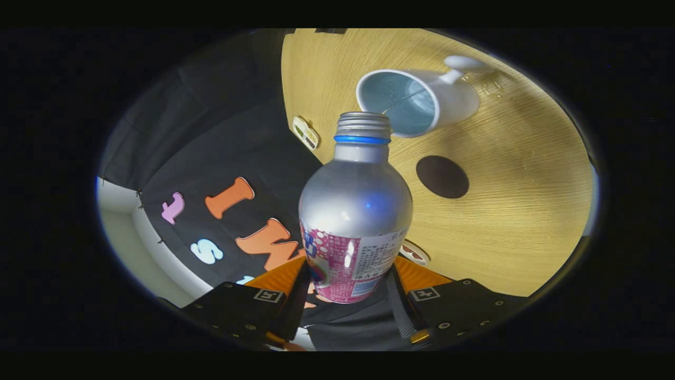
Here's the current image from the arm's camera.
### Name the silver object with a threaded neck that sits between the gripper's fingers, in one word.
Bottle

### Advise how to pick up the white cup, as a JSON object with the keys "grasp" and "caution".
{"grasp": "close the fingers gently around the handle or the sides", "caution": "avoid squeezing hard or knocking it, as it may be breakable"}

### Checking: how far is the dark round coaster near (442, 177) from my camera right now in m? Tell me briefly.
The dark round coaster near (442, 177) sits about 0.22 m away.

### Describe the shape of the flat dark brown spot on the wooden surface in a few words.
Round, like a disc

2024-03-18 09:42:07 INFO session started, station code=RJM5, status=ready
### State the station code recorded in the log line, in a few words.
RJM5

